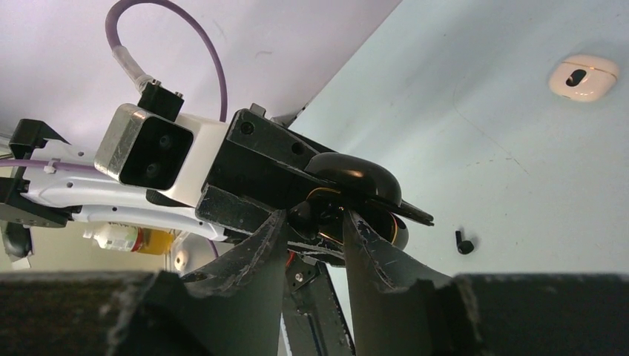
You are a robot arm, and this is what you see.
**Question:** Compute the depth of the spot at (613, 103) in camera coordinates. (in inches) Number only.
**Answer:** 12.5

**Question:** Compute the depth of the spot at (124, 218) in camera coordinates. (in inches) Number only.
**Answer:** 16.6

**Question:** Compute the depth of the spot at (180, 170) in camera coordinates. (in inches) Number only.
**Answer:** 7.9

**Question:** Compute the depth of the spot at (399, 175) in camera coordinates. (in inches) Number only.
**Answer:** 18.7

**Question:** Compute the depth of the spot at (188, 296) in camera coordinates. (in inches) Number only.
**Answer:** 1.6

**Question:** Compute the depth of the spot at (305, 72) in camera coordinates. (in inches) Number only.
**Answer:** 27.9

